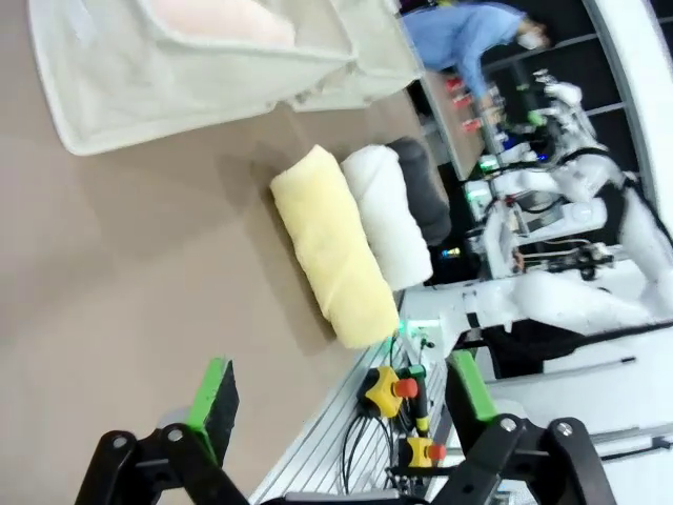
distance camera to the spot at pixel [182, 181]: 32 centimeters
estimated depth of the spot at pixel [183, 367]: 28 centimeters
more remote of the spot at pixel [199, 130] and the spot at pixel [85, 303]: The spot at pixel [199, 130]
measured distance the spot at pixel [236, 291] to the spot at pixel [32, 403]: 21 centimeters
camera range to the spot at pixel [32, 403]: 17 centimeters
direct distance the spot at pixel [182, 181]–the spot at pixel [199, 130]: 6 centimeters
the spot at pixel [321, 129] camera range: 53 centimeters
